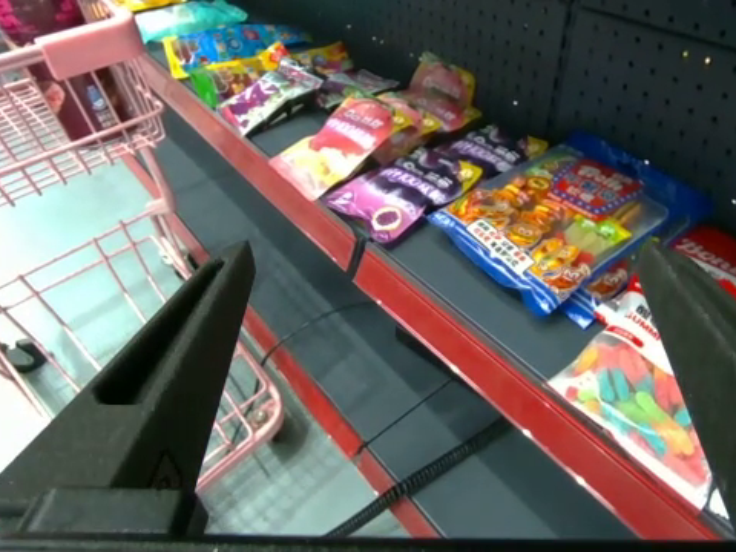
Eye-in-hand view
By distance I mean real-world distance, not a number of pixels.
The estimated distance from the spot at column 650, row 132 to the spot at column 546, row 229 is 178 millimetres.
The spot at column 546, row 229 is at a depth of 454 millimetres.
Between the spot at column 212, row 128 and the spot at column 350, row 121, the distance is 238 millimetres.
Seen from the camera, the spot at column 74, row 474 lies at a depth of 71 millimetres.
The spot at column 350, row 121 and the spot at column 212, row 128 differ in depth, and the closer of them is the spot at column 350, row 121.
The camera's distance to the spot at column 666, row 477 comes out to 326 millimetres.
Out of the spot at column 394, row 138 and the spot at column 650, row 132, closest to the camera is the spot at column 650, row 132.
